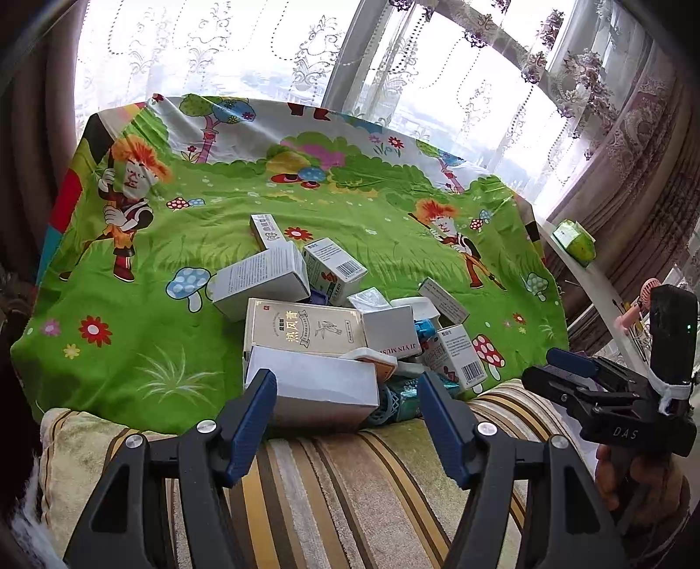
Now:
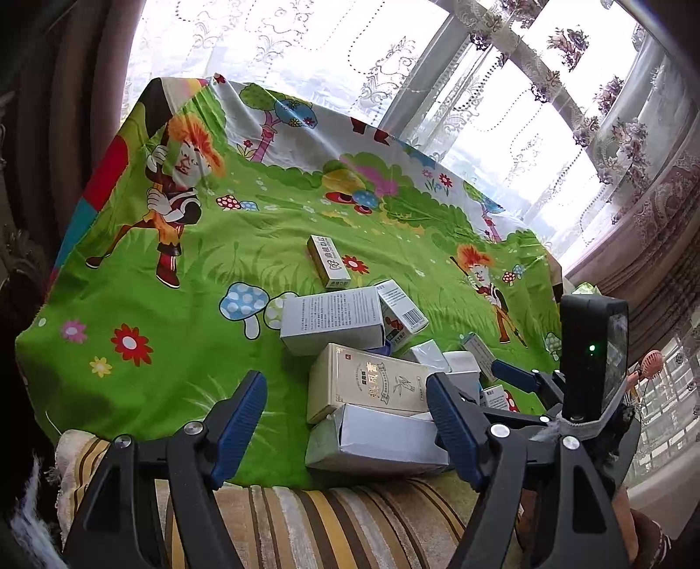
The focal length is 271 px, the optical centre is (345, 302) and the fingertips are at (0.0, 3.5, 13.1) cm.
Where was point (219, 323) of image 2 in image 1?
[166, 303]
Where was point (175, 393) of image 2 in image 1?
[129, 363]
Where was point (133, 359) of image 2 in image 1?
[96, 341]
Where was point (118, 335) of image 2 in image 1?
[84, 325]
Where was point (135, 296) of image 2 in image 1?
[96, 292]
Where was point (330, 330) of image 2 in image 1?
[250, 287]
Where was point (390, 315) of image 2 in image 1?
[324, 269]
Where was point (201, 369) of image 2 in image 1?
[150, 342]
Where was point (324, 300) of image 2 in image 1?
[247, 263]
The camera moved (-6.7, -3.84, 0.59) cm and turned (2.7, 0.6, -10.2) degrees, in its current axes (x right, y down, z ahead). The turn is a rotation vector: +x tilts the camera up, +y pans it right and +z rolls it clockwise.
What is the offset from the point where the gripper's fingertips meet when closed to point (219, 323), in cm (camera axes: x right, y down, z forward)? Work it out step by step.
In image 1: (166, 303)
Lens distortion: too large to triangulate
Depth ~ 21.6 cm
Right of the camera ~ -10.9 cm
Down from the camera ~ 1.8 cm
Offset = (right, down, depth) - fingertips = (-10.9, 1.8, 21.6) - (0.0, 3.5, 13.1) = (-10.9, -1.7, 8.5) cm
Between the fingers? no
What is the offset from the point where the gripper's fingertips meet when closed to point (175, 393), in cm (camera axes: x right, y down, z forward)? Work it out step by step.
In image 1: (129, 363)
Lens distortion: too large to triangulate
Depth ~ 15.7 cm
Right of the camera ~ -12.1 cm
Down from the camera ~ 6.4 cm
Offset = (right, down, depth) - fingertips = (-12.1, 6.4, 15.7) - (0.0, 3.5, 13.1) = (-12.1, 2.9, 2.6) cm
Between the fingers? no
